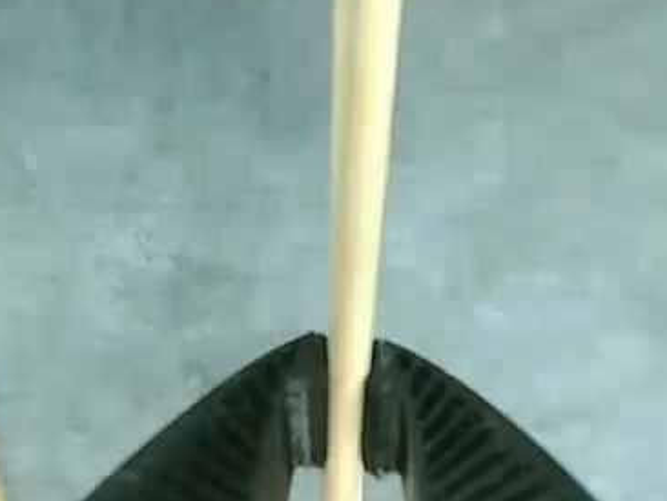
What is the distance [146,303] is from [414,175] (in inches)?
2.66

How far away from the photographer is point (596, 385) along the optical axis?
0.204 metres

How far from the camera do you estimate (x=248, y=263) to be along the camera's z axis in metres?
0.191

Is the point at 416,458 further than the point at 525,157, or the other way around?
the point at 525,157

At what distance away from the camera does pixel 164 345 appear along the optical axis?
0.641ft

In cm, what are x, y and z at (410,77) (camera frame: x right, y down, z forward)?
(1.7, -3.8, 18.0)

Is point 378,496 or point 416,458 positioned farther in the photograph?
point 378,496

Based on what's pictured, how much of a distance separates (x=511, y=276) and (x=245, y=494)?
11.3 centimetres

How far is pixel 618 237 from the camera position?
0.637 feet

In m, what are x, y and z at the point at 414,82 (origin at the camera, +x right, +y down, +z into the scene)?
(0.018, -0.037, 0.181)

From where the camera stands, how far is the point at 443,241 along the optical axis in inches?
7.54

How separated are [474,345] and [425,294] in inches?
0.72

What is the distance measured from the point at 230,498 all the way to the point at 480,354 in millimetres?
114

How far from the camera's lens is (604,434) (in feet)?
0.678

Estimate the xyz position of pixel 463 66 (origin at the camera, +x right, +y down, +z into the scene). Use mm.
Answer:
(29, -41, 180)

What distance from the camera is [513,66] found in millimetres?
181

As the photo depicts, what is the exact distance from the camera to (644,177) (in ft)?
0.624

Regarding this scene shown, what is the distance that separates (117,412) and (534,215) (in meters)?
0.108

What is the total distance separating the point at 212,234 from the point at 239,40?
0.142 feet

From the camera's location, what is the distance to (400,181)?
0.187 m
